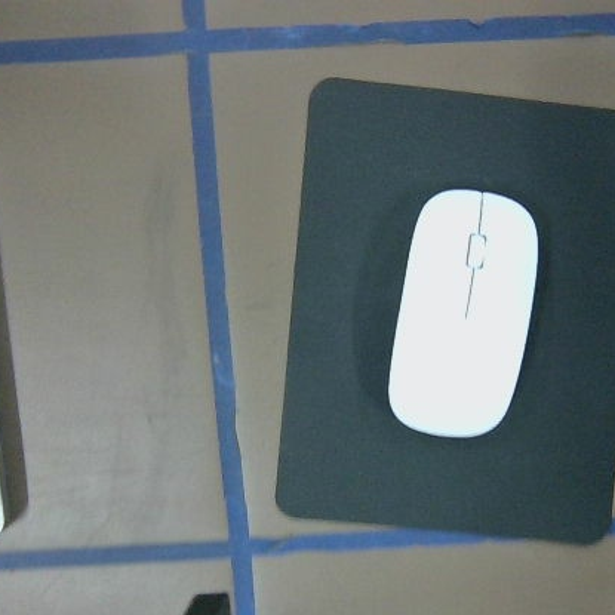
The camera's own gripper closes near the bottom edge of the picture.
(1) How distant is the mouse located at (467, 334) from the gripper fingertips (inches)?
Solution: ~6.5 inches
